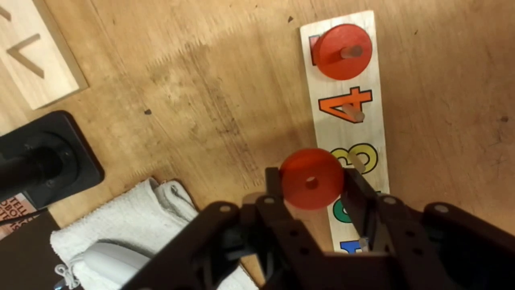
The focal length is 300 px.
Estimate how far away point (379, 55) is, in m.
0.230
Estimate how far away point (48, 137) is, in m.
0.266
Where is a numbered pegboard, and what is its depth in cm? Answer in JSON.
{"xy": [346, 133], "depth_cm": 24.9}
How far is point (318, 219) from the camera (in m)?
0.275
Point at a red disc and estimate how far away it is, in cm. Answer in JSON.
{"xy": [312, 167], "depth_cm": 16.2}
